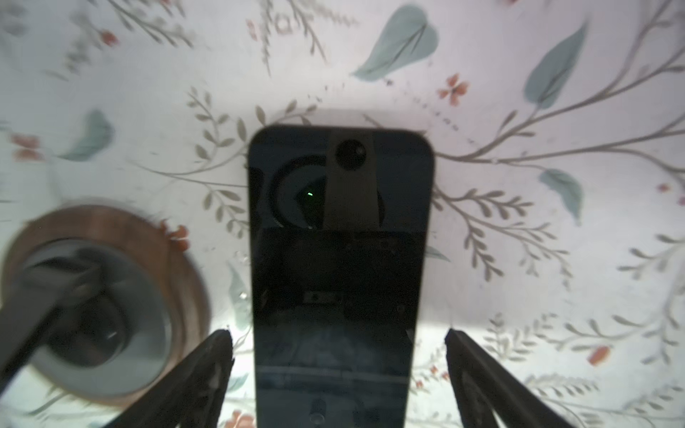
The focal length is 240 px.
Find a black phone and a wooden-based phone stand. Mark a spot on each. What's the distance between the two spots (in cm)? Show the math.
Black phone: pixel (341, 259), depth ≈ 9.8 cm
Wooden-based phone stand: pixel (100, 296), depth ≈ 9.9 cm
Difference in the image plane ≈ 10.1 cm
Depth difference = 9.9 - 9.8 = 0.1 cm
Distance = √(difference in the image plane² + depth difference²) = √(10.1² + 0.1²) = 10.1 cm
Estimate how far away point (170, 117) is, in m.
0.098
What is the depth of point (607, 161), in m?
0.097
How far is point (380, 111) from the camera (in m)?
0.095
